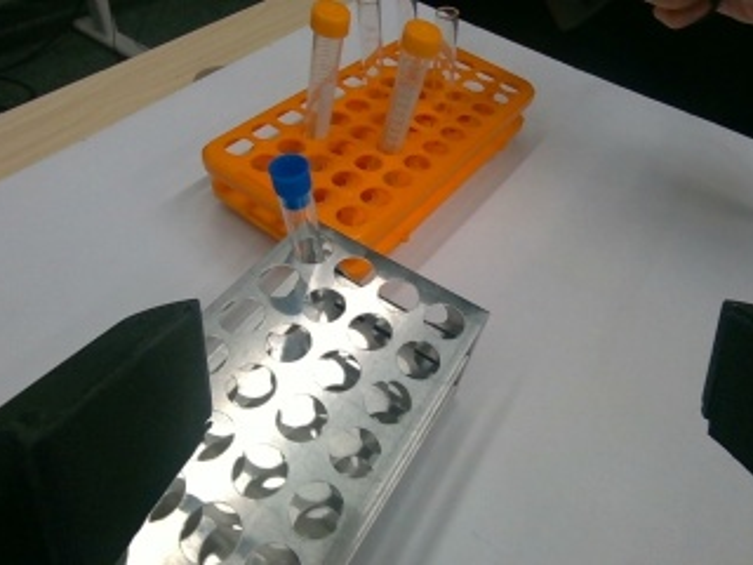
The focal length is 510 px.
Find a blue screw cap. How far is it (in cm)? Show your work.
Location: (290, 165)
Endpoints: (289, 154), (289, 208)
Apparent size = 208 - 154 = 54 px
Actual size ≈ 2.1 cm
Distance = focal length · actual size / apparent size = 510 · 2.1 / 54 = 19.8 cm
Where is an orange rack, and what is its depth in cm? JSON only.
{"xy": [380, 191], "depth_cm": 31.1}
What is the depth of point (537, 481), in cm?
26.2
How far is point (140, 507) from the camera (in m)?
0.07
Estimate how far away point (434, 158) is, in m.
0.34
